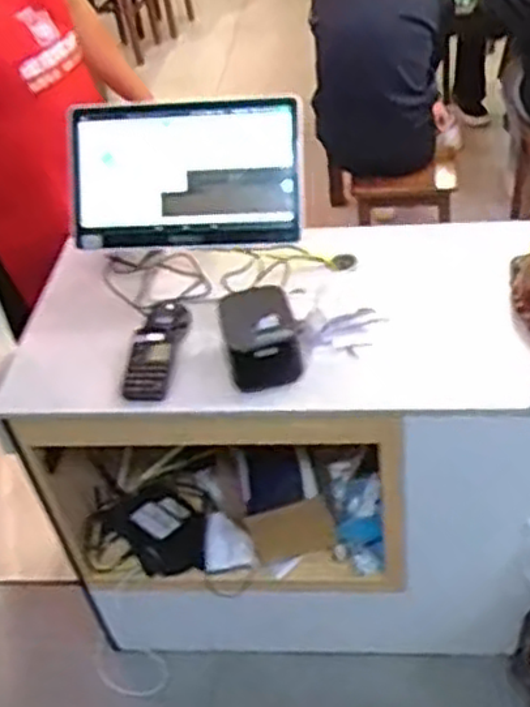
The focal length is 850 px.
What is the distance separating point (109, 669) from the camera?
177.1 centimetres

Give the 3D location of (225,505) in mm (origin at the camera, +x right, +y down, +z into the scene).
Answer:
(-70, 276, 1542)

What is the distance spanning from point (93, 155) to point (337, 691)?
1.13 m

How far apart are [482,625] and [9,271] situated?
1.09 m

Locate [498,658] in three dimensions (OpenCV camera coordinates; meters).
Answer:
(0.448, 0.585, 1.599)

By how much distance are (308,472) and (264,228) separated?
43.4 cm

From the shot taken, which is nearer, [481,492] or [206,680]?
[481,492]

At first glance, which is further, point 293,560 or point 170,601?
point 170,601

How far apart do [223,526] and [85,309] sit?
46.0 centimetres

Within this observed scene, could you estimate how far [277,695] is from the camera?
1.71m

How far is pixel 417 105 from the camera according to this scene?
2.36 m

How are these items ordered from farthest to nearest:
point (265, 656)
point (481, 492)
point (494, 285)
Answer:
point (265, 656) → point (494, 285) → point (481, 492)

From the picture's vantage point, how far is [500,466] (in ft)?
4.24

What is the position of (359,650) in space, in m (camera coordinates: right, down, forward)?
(0.191, 0.596, 1.689)

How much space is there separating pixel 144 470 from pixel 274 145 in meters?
0.71

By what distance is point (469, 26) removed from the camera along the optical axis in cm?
264.5

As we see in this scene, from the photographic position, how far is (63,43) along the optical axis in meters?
1.61

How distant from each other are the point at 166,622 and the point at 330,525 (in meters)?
0.49

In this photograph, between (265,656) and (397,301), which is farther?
(265,656)

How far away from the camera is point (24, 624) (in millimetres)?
1818

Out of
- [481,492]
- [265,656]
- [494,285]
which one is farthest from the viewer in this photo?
[265,656]

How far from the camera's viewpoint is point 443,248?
154.9 centimetres

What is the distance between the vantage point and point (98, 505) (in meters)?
1.58
